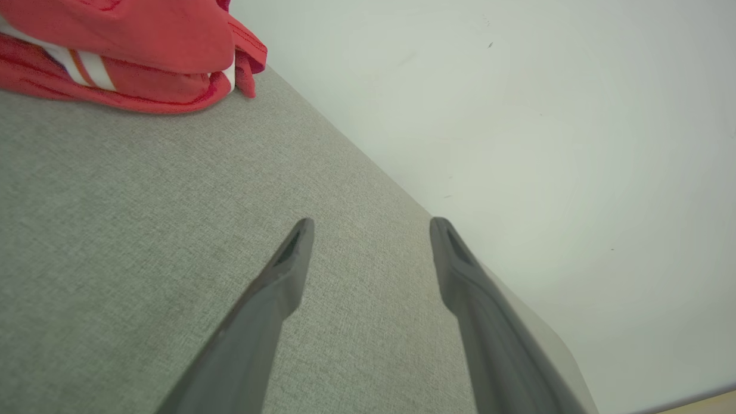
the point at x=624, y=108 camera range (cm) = 52.9
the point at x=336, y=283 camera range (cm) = 22.6
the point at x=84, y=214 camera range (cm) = 14.0
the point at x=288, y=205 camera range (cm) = 24.2
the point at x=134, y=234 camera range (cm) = 15.1
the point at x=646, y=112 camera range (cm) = 52.7
